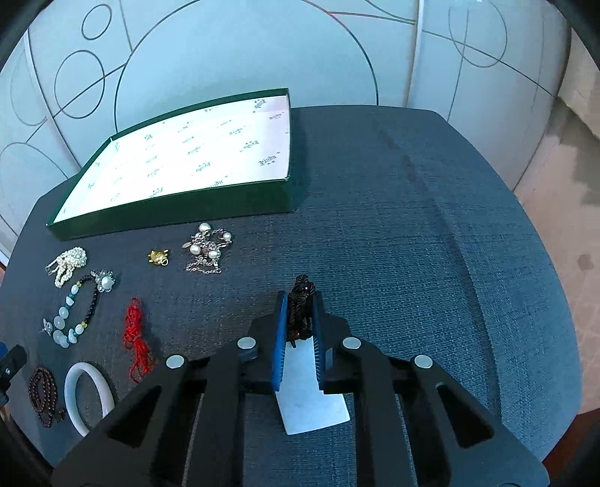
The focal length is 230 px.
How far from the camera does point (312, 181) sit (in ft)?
0.667

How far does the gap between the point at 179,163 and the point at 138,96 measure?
20.8cm

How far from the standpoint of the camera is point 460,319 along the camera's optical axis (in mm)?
123

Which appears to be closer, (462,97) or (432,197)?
(432,197)

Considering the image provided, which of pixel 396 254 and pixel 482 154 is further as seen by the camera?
pixel 482 154

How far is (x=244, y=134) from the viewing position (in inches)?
10.30

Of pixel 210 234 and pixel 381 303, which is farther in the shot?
pixel 210 234

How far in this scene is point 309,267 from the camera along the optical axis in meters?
0.154

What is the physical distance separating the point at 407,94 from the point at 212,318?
1.495ft

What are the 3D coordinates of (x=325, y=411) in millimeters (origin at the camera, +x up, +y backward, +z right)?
(-89, -96, 13)

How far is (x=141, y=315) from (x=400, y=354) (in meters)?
0.178

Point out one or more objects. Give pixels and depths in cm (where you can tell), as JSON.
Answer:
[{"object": "green box", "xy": [180, 214], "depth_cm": 17.3}, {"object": "gold charm", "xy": [159, 257], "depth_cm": 15.9}, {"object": "white jade pendant", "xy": [309, 393], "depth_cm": 10.3}, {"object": "pearl chain", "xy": [206, 245]}]

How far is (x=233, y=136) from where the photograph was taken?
26.1 cm

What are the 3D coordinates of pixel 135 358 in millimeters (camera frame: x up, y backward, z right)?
(-74, -106, -105)

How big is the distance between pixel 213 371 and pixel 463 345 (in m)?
0.146

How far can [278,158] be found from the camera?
22.4 cm

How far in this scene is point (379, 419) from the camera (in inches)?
1.70

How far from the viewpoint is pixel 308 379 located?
0.352 feet
